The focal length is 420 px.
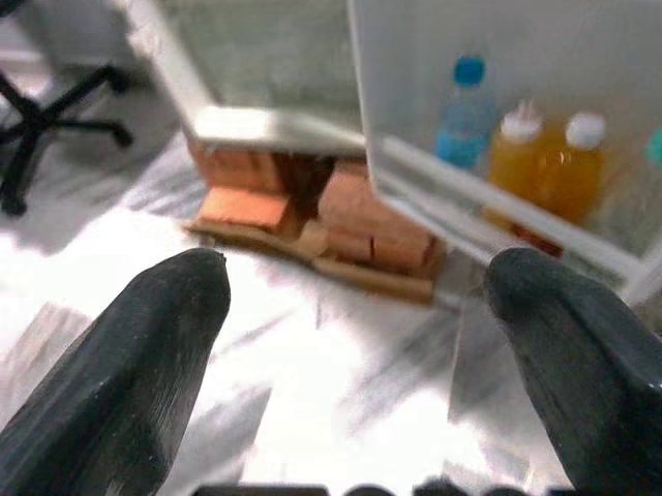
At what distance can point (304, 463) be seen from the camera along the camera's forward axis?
73.5cm

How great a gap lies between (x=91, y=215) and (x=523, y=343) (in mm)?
1271

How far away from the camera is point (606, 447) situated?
6.3cm

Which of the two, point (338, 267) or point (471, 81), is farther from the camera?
point (338, 267)

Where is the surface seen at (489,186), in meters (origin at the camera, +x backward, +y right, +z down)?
(-0.463, 0.173, -0.068)

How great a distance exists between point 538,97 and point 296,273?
2.092 ft

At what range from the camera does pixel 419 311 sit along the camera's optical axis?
0.852m

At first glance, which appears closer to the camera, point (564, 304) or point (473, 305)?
point (564, 304)

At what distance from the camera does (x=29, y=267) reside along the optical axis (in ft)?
3.543

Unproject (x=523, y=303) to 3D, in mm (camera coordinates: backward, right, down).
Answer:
(-85, 39, 11)

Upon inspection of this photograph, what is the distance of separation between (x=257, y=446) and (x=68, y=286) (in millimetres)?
634

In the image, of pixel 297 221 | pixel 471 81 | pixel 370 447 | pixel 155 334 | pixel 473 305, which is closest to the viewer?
pixel 155 334

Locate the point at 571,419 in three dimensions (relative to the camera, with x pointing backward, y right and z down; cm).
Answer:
(-7.1, 4.1, 2.9)

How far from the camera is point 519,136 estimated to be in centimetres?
42.1

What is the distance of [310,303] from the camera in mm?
896

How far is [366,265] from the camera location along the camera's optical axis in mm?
869

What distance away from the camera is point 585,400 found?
67mm

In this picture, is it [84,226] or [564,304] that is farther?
[84,226]

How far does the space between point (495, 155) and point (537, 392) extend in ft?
1.359

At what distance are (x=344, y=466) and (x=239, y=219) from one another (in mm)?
552

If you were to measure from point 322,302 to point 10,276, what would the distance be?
0.824m

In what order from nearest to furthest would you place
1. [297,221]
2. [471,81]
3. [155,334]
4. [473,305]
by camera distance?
[155,334] < [471,81] < [473,305] < [297,221]

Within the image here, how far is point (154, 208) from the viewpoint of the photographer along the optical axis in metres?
1.115
